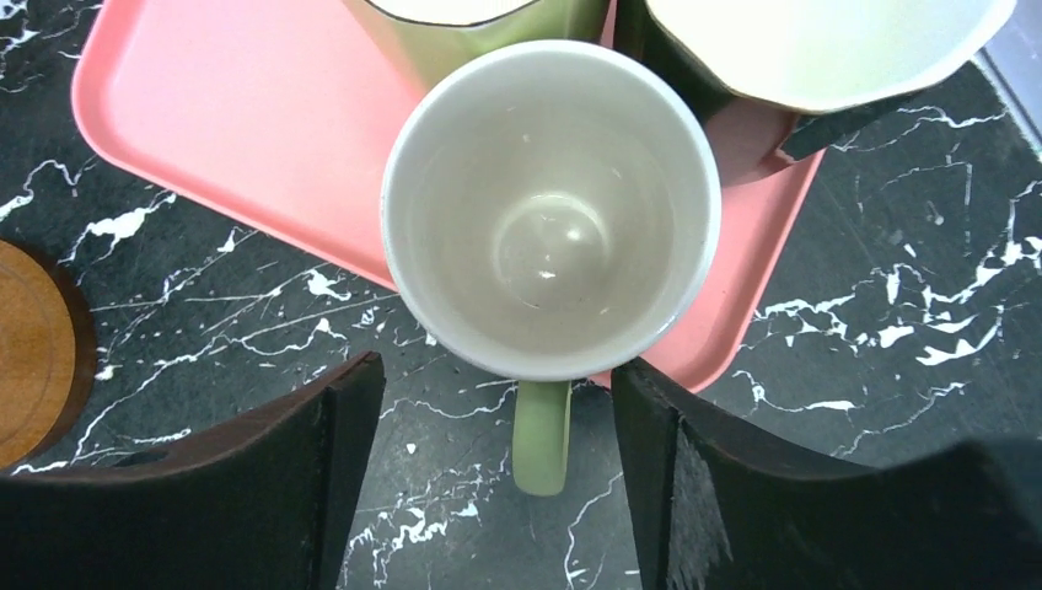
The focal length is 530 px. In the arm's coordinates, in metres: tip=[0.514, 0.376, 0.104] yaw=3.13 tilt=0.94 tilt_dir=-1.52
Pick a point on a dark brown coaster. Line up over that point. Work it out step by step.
Dark brown coaster: pixel (48, 344)
Going straight down, the gripper lands at: (494, 363)
Error right in the picture ~ -0.209 m
Error up in the picture ~ 0.005 m
Picture right, in the arm's axes = (cos(yaw), sin(yaw)) = (cos(3.13), sin(3.13)) = (-1.000, 0.012)
Picture up, in the arm's axes = (-sin(yaw), cos(yaw)) = (-0.012, -1.000)
Move = error right * picture right + error up * picture up = -0.209 * (-1.000, 0.012) + 0.005 * (-0.012, -1.000) = (0.209, -0.008) m
Goal = tip + move = (0.514, 0.376) + (0.209, -0.008) = (0.723, 0.368) m
Length of the move = sqrt(0.209**2 + (-0.008)**2) = 0.209 m
Lined up before the move (within 0.02 m)? 0.209 >= 0.02, so no
